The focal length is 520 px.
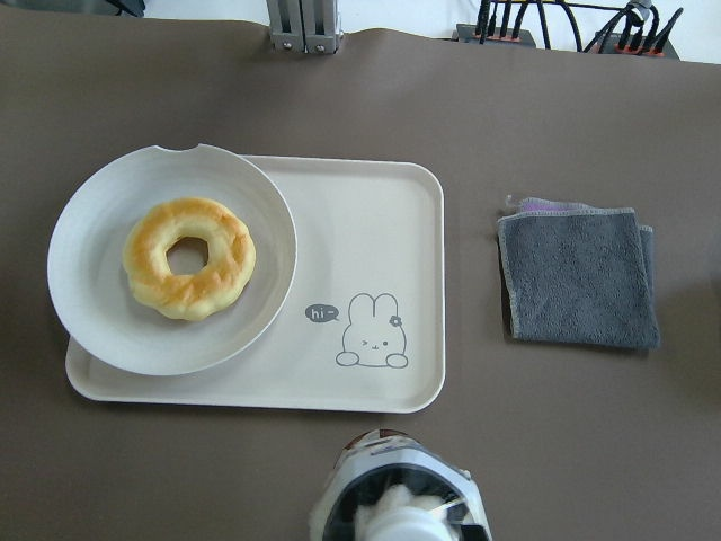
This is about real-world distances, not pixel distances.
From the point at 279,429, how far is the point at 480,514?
10.36 inches

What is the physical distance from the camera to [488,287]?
1.494 feet

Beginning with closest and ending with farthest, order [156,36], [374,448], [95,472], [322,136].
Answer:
[374,448] → [95,472] → [322,136] → [156,36]

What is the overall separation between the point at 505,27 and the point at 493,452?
0.488 meters

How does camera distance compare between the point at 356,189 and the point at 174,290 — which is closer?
the point at 174,290

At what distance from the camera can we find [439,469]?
0.187 metres

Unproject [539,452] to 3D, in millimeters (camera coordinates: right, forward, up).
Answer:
(141, 414, -146)

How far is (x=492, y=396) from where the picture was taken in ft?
1.401

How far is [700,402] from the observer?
1.404 feet

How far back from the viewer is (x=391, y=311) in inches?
17.55

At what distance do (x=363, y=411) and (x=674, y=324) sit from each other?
0.911ft

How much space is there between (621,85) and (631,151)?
0.248ft

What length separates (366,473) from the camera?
0.186 metres

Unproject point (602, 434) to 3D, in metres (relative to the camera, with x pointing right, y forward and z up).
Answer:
(0.193, 0.419, -0.133)

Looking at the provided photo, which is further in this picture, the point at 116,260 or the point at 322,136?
the point at 322,136

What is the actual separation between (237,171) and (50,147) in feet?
0.621

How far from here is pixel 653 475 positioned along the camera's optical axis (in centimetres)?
41.0

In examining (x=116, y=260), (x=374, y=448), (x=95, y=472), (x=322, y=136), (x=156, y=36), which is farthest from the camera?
(x=156, y=36)

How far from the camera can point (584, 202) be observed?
0.482m

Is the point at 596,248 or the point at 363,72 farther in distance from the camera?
the point at 363,72

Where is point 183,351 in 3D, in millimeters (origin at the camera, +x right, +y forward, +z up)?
(-146, 424, -67)

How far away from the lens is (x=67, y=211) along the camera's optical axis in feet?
1.407

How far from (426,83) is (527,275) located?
21.6 centimetres
